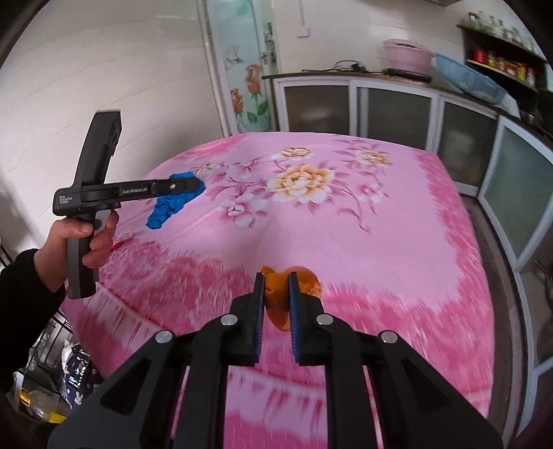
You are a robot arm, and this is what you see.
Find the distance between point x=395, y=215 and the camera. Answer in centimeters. Around 32.3 centimeters.
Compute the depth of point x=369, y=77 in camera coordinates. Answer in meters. It's 0.805 meters away.
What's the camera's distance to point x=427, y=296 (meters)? The camera is 0.205 meters from point x=427, y=296.
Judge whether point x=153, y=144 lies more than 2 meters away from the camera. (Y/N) N
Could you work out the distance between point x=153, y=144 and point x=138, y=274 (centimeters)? 134.0 centimeters
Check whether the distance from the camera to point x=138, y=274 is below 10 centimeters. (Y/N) N
